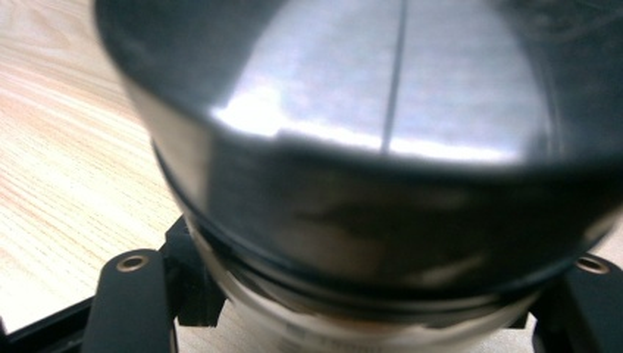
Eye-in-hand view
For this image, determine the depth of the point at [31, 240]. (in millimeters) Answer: 139 millimeters.
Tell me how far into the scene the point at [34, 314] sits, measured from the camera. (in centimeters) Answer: 12.5 centimeters.
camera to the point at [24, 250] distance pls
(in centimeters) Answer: 13.6 centimeters.
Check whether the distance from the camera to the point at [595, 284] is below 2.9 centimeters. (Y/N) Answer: N.
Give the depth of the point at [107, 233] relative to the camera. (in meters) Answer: 0.145 meters.
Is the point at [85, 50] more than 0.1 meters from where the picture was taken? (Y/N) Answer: Y.
